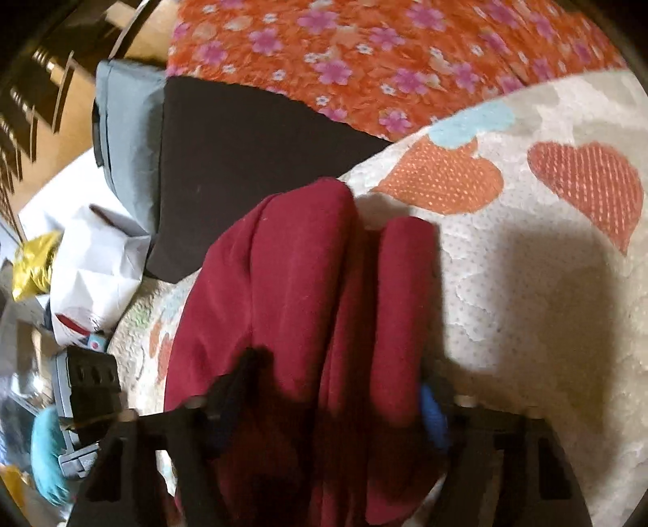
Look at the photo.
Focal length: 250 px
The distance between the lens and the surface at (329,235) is 111 millimetres.
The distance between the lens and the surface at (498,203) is 116 millimetres.
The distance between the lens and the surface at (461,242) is 124 millimetres.
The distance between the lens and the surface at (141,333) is 549 millimetres.
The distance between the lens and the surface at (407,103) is 192 millimetres.
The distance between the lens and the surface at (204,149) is 259 millimetres.
